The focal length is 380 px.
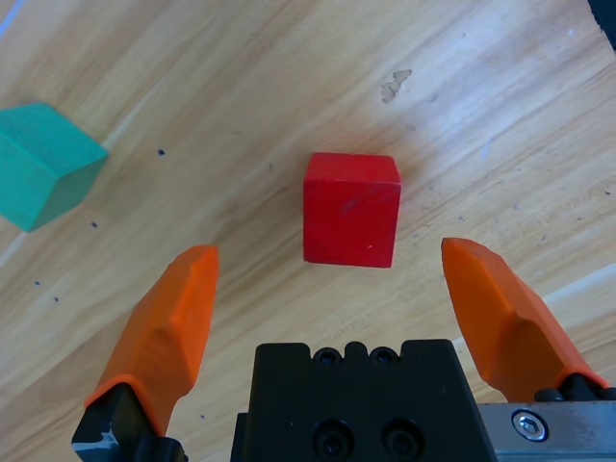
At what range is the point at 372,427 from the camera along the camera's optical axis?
0.063 m

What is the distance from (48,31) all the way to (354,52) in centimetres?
14.5

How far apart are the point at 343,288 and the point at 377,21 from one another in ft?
0.455

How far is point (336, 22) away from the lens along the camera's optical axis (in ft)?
0.535

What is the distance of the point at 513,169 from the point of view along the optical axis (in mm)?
183

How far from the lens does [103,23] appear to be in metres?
0.173

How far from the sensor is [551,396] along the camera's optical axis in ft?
0.258

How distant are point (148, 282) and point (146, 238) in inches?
1.27

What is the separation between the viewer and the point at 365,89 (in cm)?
17.4

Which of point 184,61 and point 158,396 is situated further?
point 184,61

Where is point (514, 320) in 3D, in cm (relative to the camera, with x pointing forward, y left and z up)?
(9.6, -5.3, -2.2)

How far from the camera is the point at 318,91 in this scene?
0.177 m

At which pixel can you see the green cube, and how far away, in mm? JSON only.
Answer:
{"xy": [43, 164], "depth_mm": 166}

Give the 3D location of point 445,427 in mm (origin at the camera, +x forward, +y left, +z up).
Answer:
(63, -23, -32)

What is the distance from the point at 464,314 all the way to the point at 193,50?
0.161 m

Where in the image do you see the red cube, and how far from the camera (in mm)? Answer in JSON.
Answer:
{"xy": [352, 208], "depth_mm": 157}

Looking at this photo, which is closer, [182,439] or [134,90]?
[134,90]

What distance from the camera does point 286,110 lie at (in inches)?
7.17

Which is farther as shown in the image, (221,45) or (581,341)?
(581,341)
